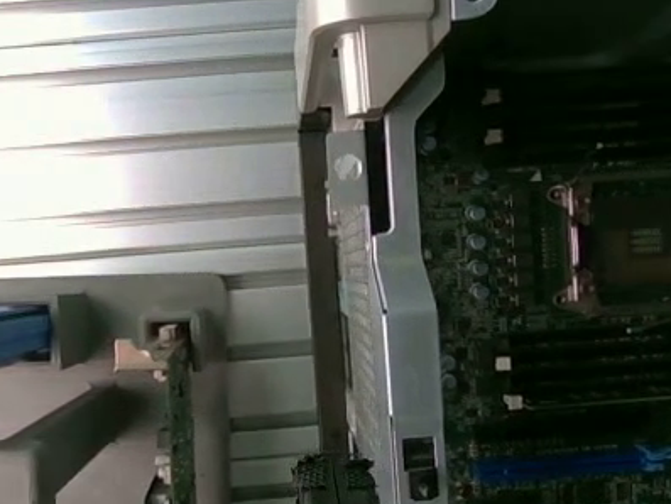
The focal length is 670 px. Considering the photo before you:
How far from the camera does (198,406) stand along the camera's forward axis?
1.178ft

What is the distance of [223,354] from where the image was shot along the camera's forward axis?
14.34 inches

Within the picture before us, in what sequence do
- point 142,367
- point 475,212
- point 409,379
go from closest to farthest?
point 409,379, point 142,367, point 475,212

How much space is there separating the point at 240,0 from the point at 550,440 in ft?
0.957

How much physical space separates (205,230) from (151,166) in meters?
0.046

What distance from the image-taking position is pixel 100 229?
1.189ft

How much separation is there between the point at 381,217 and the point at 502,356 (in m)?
0.152

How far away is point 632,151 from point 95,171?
0.951 feet

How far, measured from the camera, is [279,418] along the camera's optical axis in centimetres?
36.8

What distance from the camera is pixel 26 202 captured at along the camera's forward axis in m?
0.360

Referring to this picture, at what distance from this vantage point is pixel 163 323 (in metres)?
0.323

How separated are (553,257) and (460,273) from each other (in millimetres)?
50

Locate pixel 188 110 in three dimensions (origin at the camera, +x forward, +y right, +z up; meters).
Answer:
(0.367, -0.081, 0.077)

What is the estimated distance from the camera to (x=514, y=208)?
0.358 metres

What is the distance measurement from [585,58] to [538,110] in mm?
34

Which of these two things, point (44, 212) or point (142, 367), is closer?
point (142, 367)

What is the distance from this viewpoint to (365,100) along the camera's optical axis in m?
0.212

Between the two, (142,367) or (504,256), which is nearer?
(142,367)

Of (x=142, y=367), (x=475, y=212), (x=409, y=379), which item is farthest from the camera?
(x=475, y=212)

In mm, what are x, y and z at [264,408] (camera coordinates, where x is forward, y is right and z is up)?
(367, -40, -88)

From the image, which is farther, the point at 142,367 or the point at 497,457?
the point at 497,457

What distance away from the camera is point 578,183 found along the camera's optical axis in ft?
1.186

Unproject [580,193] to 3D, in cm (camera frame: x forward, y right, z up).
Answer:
(36.1, 12.9, 3.0)
